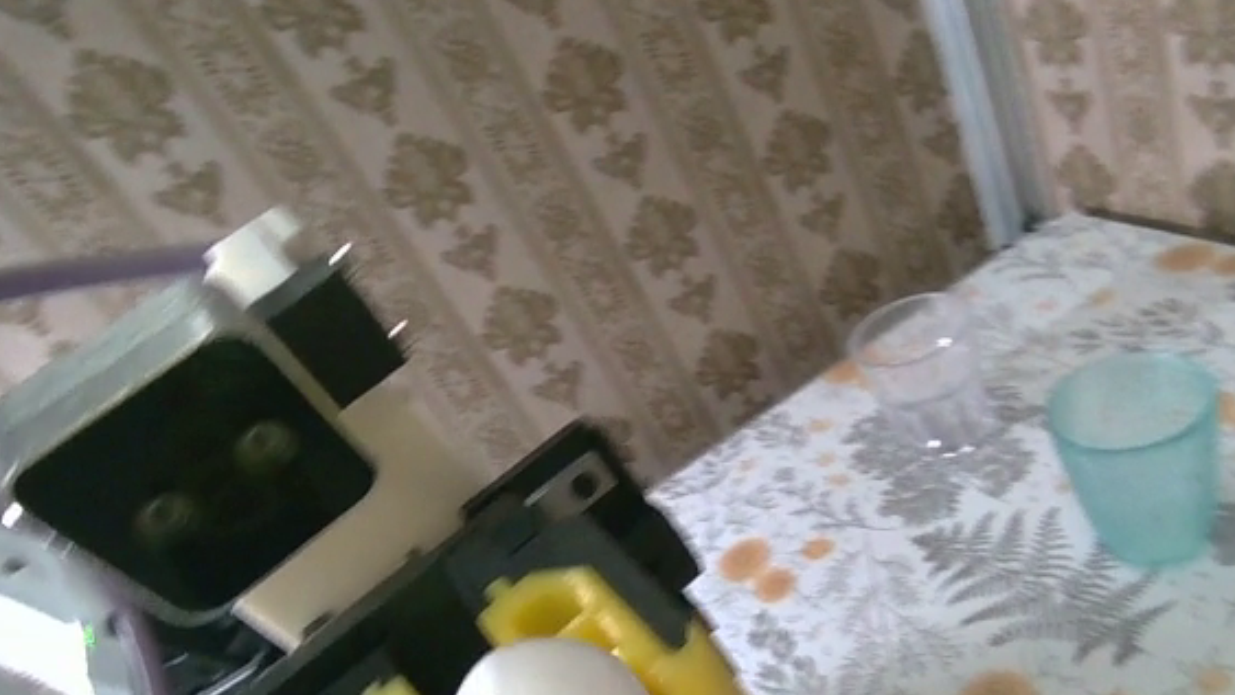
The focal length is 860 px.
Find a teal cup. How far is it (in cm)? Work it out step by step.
Pixel: (1135, 417)
Endpoints: (1132, 354), (1132, 562)
Apparent size = 562 - 354 = 208 px
True size ≈ 11.0 cm
Distance from the camera = focal length × true size / apparent size = 860 × 11.0 / 208 = 45.5 cm
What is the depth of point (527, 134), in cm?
66.1
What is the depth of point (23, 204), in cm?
56.1
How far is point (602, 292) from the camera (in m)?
0.732
